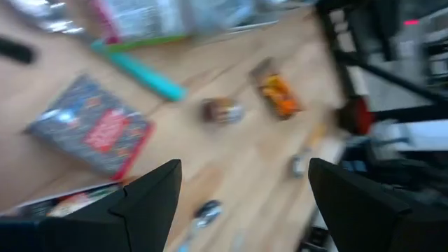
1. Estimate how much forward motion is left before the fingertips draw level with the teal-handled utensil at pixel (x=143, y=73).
approx. 16.7 centimeters
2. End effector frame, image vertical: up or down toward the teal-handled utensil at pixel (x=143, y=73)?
up
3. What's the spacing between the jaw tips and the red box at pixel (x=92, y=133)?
approx. 14.7 centimeters
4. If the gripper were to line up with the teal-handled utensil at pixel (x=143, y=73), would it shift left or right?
left
